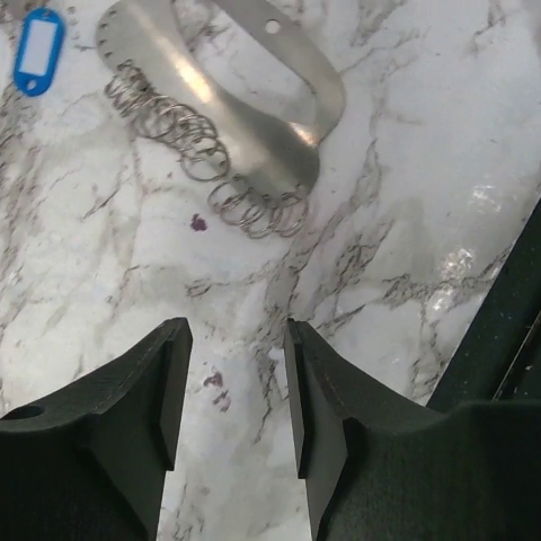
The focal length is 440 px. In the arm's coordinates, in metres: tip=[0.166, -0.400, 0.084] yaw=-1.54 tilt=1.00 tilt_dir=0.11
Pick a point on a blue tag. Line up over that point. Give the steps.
Blue tag: at (43, 33)
Where the gripper would land: (260, 331)
Gap right in the image ≈ -0.119 m
Gap up in the image ≈ 0.164 m
Image right, in the arm's axes = (cos(yaw), sin(yaw)) = (cos(-1.54), sin(-1.54)) = (0.031, -1.000)
Image up, in the arm's axes = (-sin(yaw), cos(yaw)) = (1.000, 0.031)
Move = gap right · image right + gap up · image up = -0.119 · (0.031, -1.000) + 0.164 · (1.000, 0.031) = (0.160, 0.124) m
Target = tip + move = (0.166, -0.400) + (0.160, 0.124) = (0.326, -0.276) m
Distance to move = √(0.160² + 0.124²) = 0.202 m
Lined up to begin with (within 0.02 m)? 0.202 ≥ 0.02, so no
